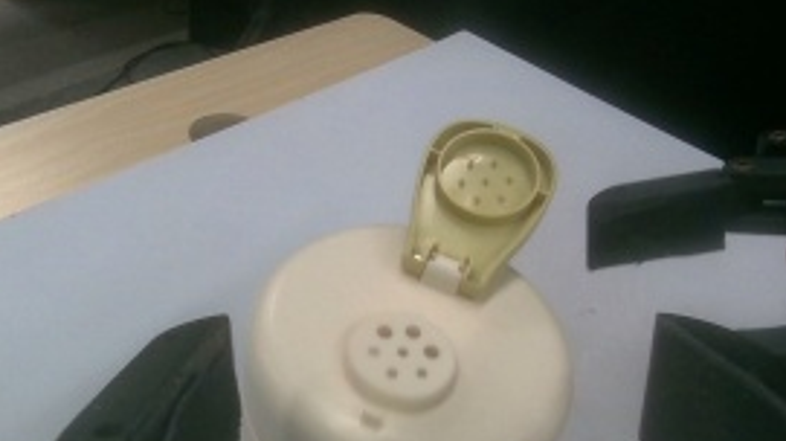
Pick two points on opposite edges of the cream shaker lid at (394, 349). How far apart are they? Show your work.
Real size ≈ 7.4 cm
Edge pixels: (250, 349), (567, 349)
Apparent size = 567 - 250 = 317 px
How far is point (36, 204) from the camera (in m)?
0.345
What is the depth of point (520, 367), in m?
0.143
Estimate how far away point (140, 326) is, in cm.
27.4
